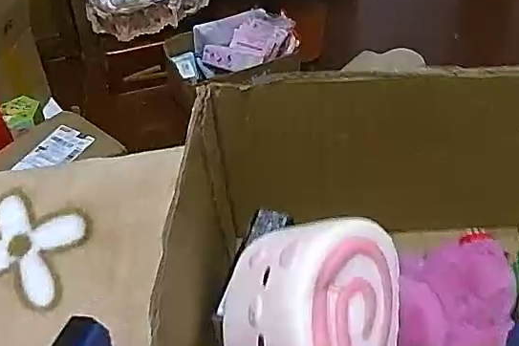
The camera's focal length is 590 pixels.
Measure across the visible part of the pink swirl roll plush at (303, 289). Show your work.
Actual span ≈ 7.0 cm
Edge pixels: (226, 289), (400, 289)
Apparent span = 400 − 226 = 174 px
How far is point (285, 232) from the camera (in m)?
0.237
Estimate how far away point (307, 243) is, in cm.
21.9
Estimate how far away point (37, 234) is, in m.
0.341
